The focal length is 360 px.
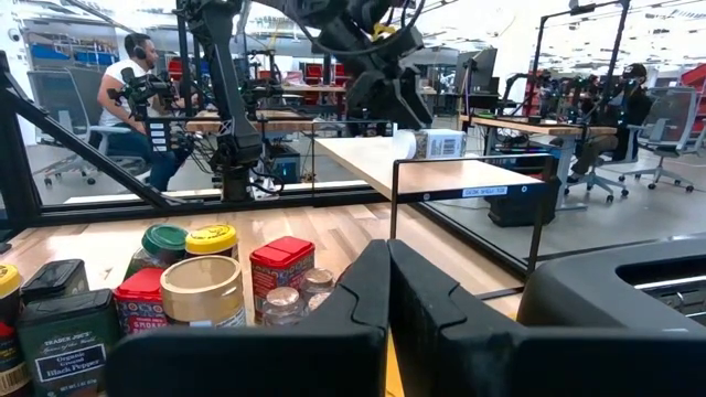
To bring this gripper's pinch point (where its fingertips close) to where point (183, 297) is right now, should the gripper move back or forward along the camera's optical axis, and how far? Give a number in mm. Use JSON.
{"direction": "forward", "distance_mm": 150}

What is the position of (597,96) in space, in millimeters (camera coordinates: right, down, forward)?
(2159, -884, 3119)

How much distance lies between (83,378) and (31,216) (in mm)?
537

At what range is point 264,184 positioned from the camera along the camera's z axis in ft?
2.649

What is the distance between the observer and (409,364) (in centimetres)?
7.7

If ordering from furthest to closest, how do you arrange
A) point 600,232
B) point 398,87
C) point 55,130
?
point 600,232 > point 55,130 > point 398,87

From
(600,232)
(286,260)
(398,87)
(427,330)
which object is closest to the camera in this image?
(427,330)

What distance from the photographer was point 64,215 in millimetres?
684

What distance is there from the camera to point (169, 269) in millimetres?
272

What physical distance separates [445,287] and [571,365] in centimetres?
3.8

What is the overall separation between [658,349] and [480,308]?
3.1 cm

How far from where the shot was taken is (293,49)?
384.0 centimetres

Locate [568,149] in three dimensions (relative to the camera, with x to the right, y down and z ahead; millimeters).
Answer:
(1887, -414, 3095)

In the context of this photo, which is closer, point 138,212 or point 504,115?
point 138,212

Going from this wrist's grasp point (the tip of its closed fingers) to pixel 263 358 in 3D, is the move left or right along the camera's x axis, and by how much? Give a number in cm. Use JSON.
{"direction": "left", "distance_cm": 1.9}

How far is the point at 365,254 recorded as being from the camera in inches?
3.69

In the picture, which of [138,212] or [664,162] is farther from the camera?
[664,162]

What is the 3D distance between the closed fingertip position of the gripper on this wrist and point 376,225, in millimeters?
586

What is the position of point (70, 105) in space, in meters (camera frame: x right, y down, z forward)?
(-2.725, -0.887, 3.433)

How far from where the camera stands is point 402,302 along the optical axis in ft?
0.265

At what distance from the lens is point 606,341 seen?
0.034 metres

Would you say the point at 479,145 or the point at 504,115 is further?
the point at 479,145

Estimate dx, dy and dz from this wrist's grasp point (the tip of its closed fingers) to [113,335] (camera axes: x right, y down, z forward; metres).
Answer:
(-0.213, 0.099, 0.191)

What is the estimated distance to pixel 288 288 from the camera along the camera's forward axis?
35.4 centimetres

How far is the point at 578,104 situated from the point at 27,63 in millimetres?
5358

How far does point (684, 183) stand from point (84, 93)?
6.102 metres

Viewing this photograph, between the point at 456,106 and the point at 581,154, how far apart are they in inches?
51.14
